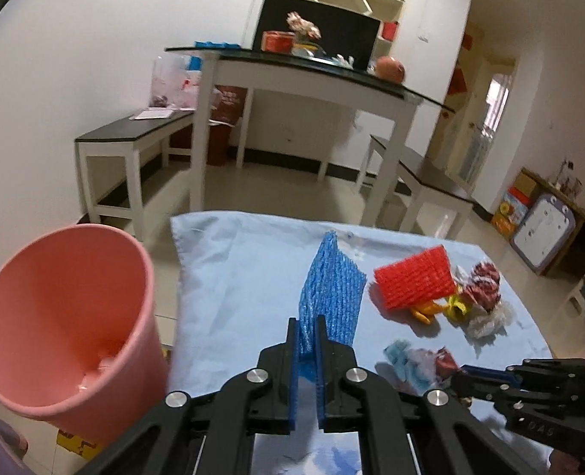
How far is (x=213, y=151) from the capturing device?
1688mm

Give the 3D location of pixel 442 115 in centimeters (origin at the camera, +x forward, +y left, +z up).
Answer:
(270.7, -187.7, 161.0)

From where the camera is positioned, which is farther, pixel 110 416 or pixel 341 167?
pixel 341 167

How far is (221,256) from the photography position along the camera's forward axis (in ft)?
0.94

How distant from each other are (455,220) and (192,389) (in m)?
1.19

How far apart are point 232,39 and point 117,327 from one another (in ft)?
6.16

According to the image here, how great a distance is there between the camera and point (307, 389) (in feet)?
0.60

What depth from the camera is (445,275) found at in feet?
0.84

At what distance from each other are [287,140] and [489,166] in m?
2.15

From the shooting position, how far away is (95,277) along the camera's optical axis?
0.25 meters

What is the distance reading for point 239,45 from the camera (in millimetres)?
1440

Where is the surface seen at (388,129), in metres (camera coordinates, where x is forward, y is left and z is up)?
(1.785, -0.710, 0.833)

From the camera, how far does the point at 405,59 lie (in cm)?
147.3

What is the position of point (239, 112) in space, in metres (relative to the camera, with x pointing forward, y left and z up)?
(1.597, 0.356, 0.837)

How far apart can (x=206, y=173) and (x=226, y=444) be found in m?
1.75

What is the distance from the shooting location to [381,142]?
1.47m

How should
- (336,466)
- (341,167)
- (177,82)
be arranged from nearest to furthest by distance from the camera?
(336,466) → (177,82) → (341,167)

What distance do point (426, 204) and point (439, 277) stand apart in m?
2.06

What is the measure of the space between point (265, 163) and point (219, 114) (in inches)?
20.57

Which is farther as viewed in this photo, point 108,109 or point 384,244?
point 108,109

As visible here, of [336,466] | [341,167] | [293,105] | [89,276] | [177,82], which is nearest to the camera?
[336,466]

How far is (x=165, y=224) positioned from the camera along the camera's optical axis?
112.0cm

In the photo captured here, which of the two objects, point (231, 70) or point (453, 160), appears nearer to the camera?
point (231, 70)
